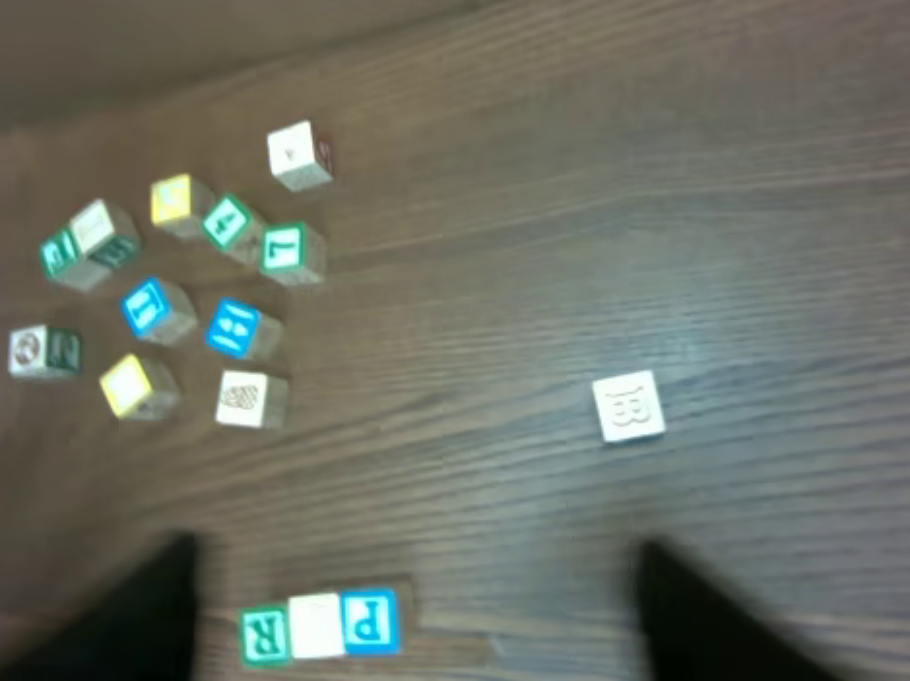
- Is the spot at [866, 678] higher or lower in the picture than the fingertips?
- Lower
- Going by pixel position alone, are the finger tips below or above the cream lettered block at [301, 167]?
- Below
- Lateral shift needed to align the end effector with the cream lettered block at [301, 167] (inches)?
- Left by 3.5 inches
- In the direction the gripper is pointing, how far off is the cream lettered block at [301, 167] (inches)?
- Roughly 13.1 inches
